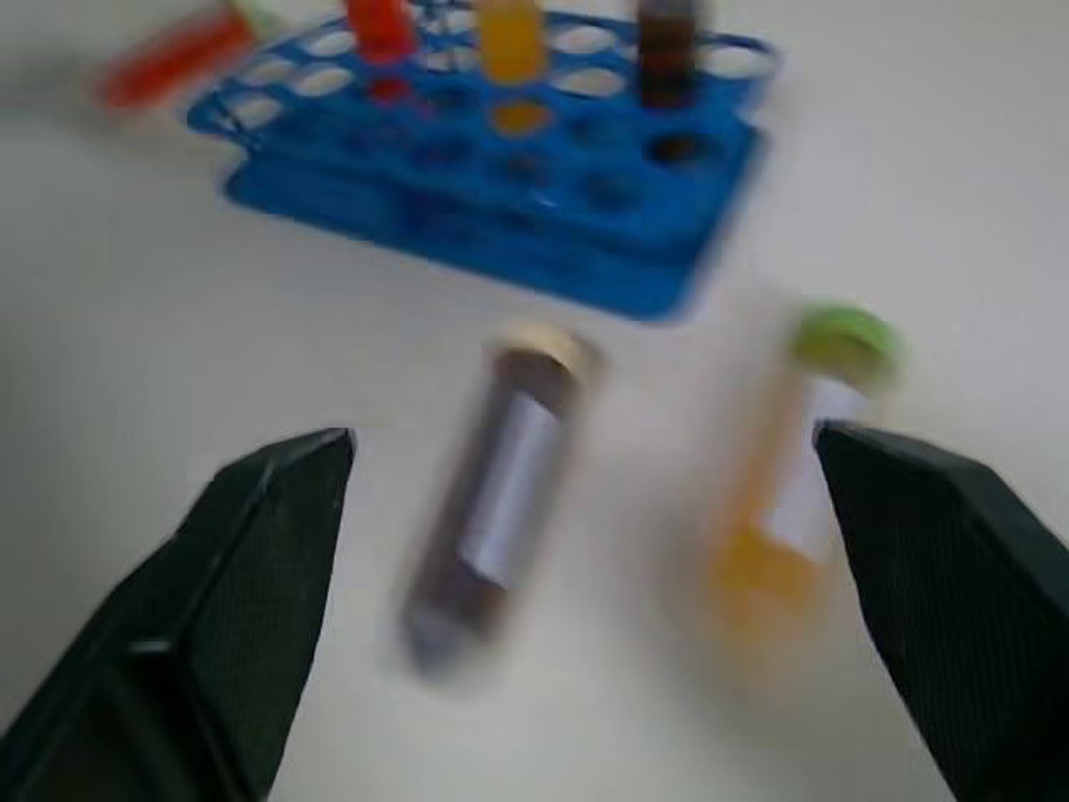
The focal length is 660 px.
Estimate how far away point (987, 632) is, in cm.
6.4
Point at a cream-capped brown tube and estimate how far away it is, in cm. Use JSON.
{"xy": [485, 533], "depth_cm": 19.9}
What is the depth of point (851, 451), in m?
0.090
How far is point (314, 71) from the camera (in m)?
0.344
